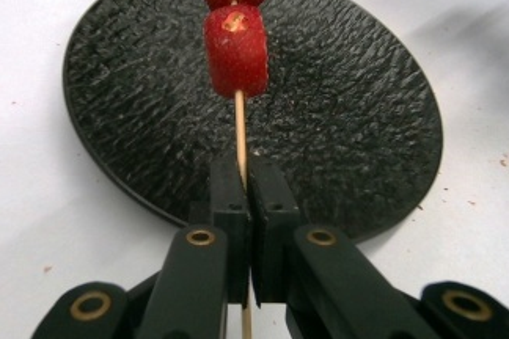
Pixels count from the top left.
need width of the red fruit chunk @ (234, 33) about 2 centimetres
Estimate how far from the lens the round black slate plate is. about 19 centimetres
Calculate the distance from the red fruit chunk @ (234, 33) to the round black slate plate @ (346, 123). about 12 centimetres
